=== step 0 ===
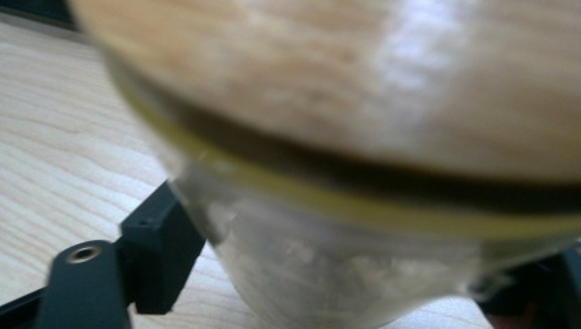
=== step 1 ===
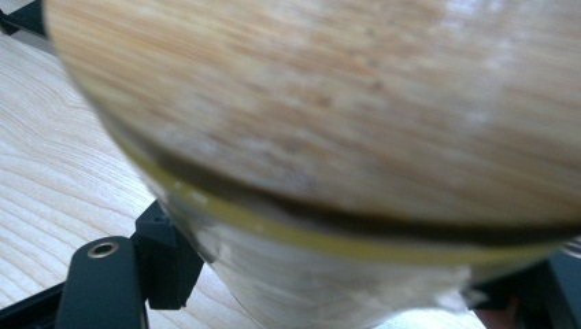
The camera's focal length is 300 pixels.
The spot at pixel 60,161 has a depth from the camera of 8.1 inches.
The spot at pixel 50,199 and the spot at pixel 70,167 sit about 1.0 inches from each other.
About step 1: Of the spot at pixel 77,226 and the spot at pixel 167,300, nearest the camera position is the spot at pixel 167,300.
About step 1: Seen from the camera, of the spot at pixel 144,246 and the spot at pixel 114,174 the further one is the spot at pixel 114,174.
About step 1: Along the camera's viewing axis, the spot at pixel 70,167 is 7.9 inches out.
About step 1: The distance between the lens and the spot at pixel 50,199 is 7.4 inches.
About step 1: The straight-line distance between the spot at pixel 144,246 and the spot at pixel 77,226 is 5.9 inches.
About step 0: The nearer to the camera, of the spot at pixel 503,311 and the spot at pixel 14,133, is the spot at pixel 503,311.
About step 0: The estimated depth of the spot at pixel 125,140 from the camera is 8.2 inches.
